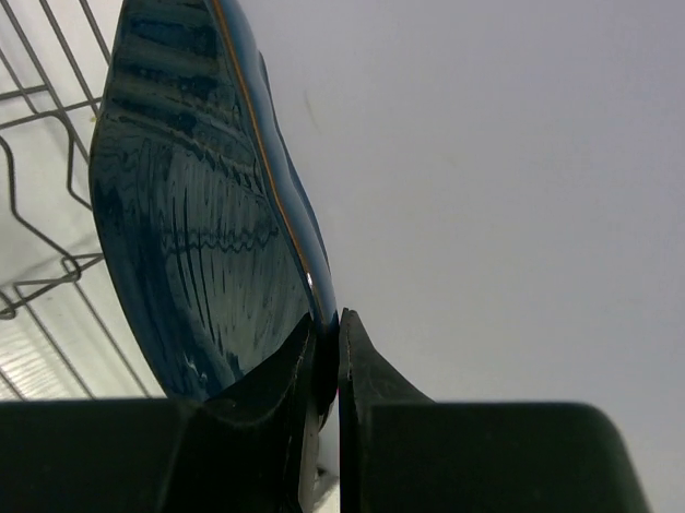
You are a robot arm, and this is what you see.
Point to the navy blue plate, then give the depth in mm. (193, 237), 183 mm
